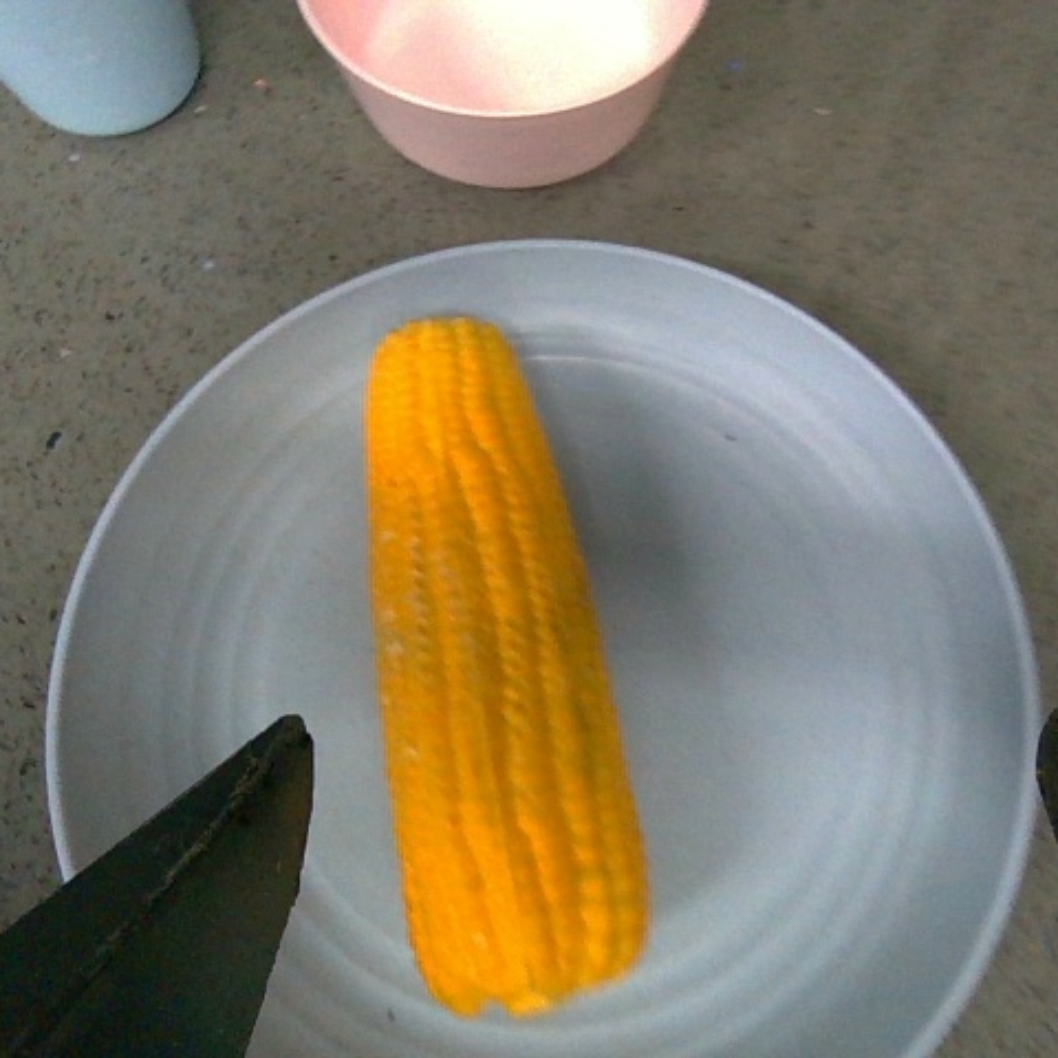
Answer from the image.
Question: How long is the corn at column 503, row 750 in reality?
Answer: Around 15.3 cm

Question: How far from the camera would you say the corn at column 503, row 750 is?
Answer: Around 17.3 cm

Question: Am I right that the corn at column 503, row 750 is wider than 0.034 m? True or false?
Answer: True

